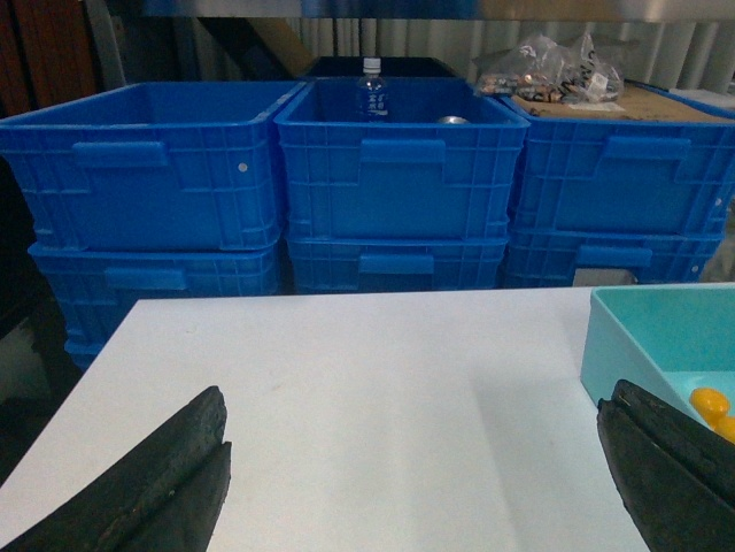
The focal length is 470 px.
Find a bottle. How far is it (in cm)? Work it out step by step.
Pixel: (371, 86)
Opposite edges: (357, 89), (386, 89)
Size in pixels = 386 - 357 = 29 px
Real size ≈ 5.3 cm
Distance from the camera = focal length · real size / size in pixels = 470 · 5.3 / 29 = 85.9 cm
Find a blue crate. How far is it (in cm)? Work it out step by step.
Pixel: (409, 177)
Opposite edges: (286, 158), (516, 158)
Size in pixels = 516 - 286 = 230 px
Real size ≈ 29.1 cm
Distance from the camera = focal length · real size / size in pixels = 470 · 29.1 / 230 = 59.5 cm
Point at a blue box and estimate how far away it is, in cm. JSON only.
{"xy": [98, 286], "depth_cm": 61.7}
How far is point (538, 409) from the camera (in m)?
0.437
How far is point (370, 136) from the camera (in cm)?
56.6
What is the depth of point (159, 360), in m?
0.501
